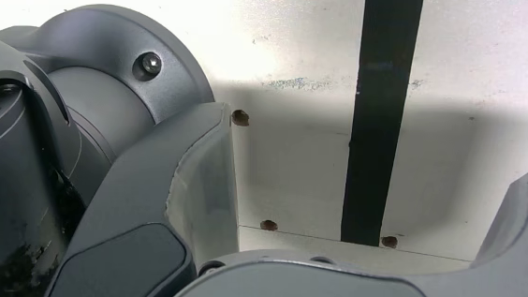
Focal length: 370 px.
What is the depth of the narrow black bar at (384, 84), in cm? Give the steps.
True size: about 2.0 cm
Endpoints: (357, 79), (407, 88)
Size in pixels = sqrt((407 - 357)^2 + (88 - 79)^2) = 51 px
Depth = focal length * true size / size in pixels = 370 * 2.0 / 51 = 14.5 cm
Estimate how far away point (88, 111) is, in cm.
13.9
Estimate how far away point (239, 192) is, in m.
0.204
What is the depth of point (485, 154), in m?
0.155
